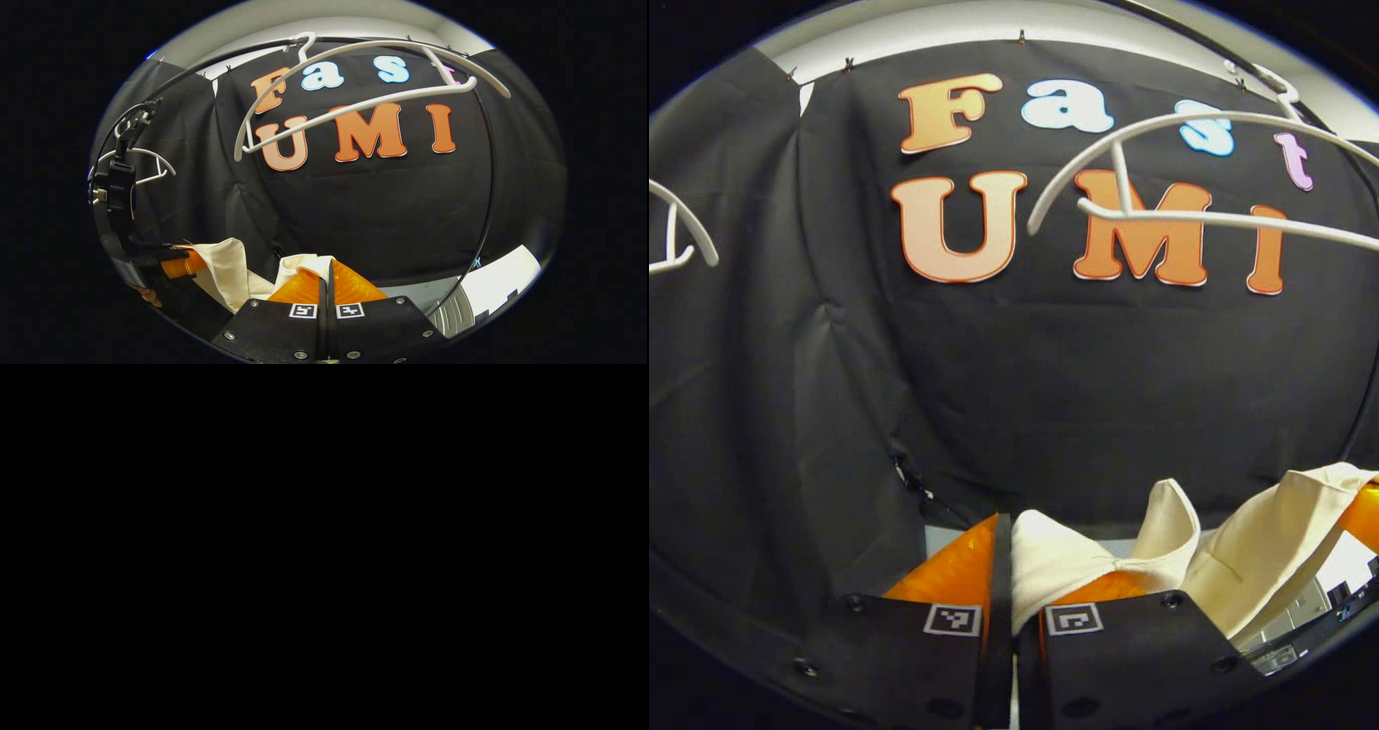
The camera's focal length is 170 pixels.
- Looking at this photo, what's the depth of the spot at (422, 117)? Tell me briefly.
- The camera is 69.6 centimetres from the spot at (422, 117).
- Does the spot at (416, 296) appear deeper in the image than the spot at (296, 294)?
- yes
- Farther one, the spot at (363, 84) or the spot at (367, 259)? Tell me briefly.
- The spot at (367, 259), by depth.
- Which is the more faraway one, the spot at (334, 71) or the spot at (269, 265)? Tell me briefly.
- That would be the spot at (269, 265).
